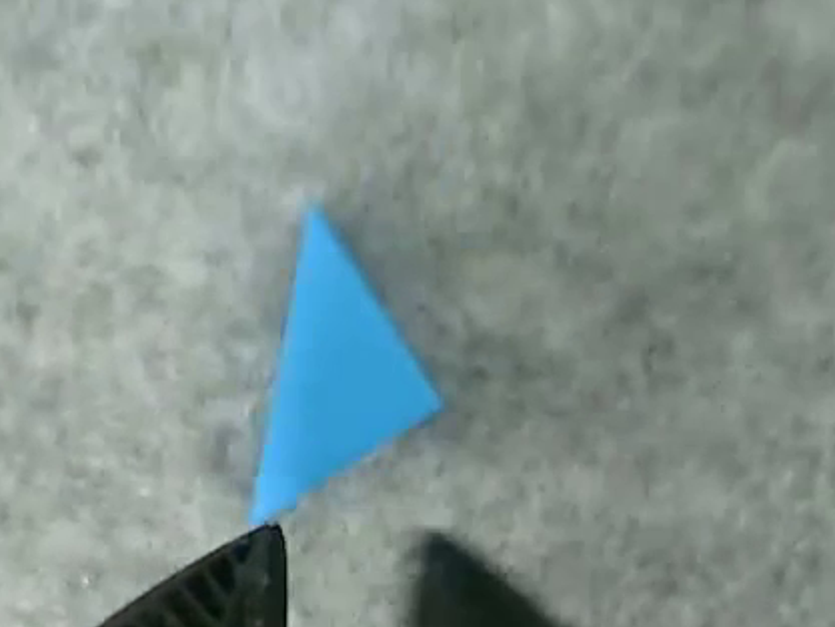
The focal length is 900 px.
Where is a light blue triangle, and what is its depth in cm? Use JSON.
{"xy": [339, 373], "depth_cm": 13.7}
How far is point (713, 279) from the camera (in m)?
0.14
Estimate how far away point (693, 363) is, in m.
0.14
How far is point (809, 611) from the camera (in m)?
0.15
